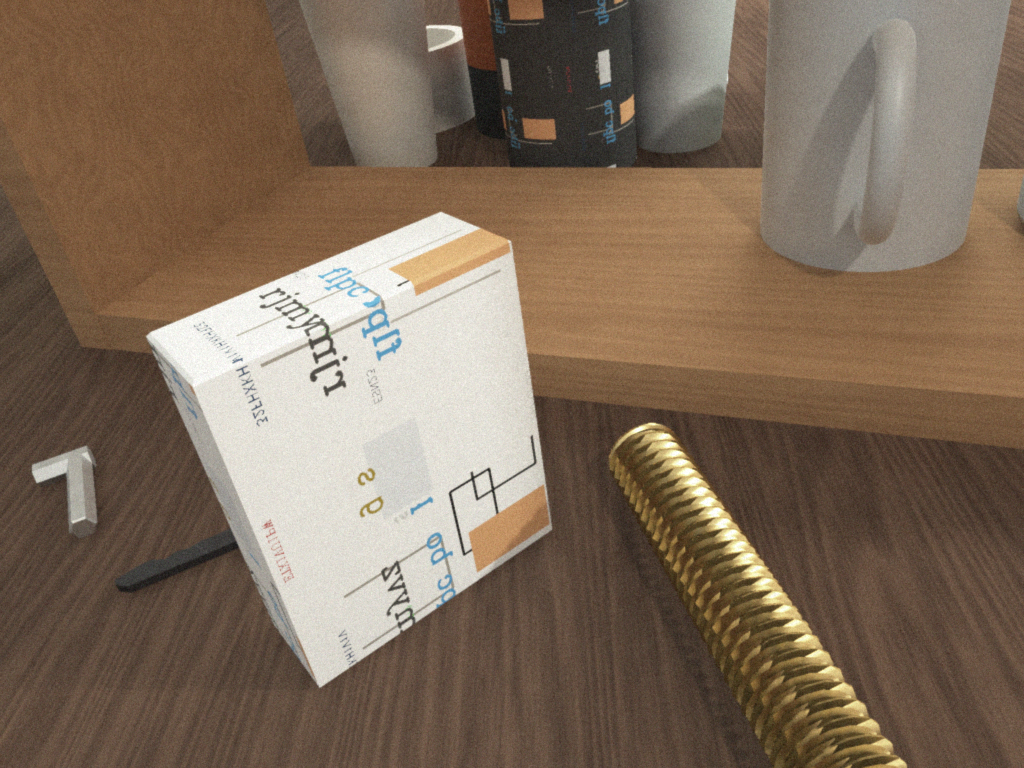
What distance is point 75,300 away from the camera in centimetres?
32.5

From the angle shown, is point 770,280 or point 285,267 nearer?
point 770,280

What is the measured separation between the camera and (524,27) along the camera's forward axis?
36.8cm

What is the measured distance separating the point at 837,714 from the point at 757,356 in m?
0.122

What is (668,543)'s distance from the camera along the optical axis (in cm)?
18.2

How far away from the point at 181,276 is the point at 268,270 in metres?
0.039

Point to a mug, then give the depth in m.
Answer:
(839, 120), 0.252 m

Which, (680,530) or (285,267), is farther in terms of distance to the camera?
(285,267)

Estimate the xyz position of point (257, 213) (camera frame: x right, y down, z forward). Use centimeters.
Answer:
(-12.2, -8.2, 39.6)

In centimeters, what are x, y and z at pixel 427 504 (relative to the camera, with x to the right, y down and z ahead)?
(-1.9, 2.7, 18.4)

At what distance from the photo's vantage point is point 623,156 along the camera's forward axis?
0.407 m

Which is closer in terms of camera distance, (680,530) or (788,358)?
(680,530)

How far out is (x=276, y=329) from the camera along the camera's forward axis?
0.151 m

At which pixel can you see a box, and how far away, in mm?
(367,432), 166 mm

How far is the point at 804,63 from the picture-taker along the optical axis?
0.251 m

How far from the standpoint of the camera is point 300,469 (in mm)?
159

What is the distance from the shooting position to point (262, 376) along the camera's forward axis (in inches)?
5.77

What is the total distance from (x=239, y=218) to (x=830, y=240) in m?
0.266

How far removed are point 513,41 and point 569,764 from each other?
0.313 metres
